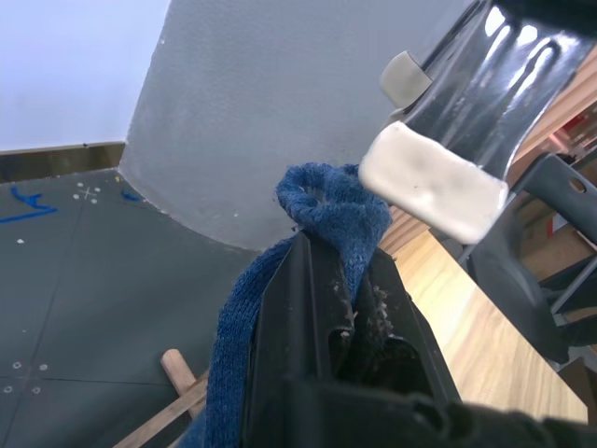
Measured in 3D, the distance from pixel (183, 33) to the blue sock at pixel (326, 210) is 77.0 centimetres.
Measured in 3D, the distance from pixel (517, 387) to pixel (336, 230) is 41.0 centimetres.
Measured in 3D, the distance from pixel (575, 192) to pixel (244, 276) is 131.5 centimetres.
